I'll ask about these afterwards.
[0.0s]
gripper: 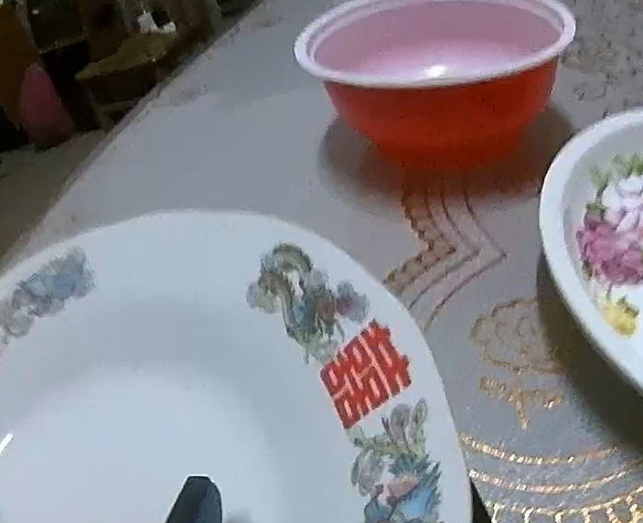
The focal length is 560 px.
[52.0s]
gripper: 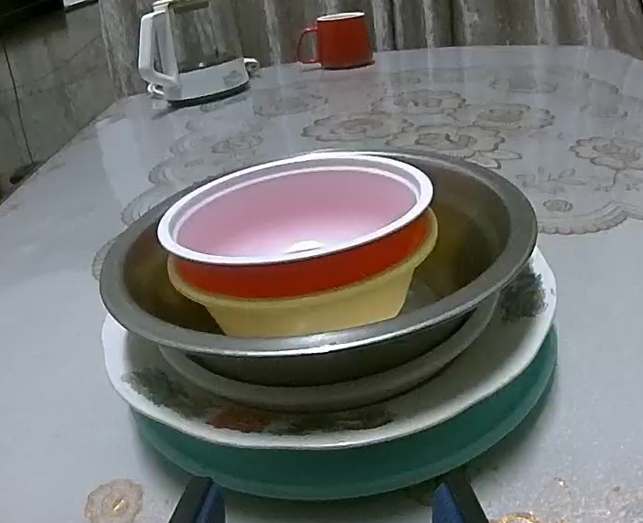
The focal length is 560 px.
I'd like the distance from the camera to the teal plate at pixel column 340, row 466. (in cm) About 17.9 cm.
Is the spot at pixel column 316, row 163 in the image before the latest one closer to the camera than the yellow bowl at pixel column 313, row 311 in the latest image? Nope.
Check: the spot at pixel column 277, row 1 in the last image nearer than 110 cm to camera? Nope.
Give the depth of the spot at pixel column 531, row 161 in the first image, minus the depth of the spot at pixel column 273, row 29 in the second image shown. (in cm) -169.3 cm.
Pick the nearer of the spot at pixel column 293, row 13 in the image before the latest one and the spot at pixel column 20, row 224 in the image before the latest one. The spot at pixel column 293, row 13 in the image before the latest one.
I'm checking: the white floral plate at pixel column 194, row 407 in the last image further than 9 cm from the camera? Yep.
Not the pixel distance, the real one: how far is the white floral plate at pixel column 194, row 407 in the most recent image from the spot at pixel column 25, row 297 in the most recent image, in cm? About 24.4 cm.
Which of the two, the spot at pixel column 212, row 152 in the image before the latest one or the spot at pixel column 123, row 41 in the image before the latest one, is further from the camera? The spot at pixel column 123, row 41 in the image before the latest one.
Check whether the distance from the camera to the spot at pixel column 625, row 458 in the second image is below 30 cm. Yep.
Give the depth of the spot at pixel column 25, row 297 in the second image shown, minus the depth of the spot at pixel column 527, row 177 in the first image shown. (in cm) 15.3 cm.
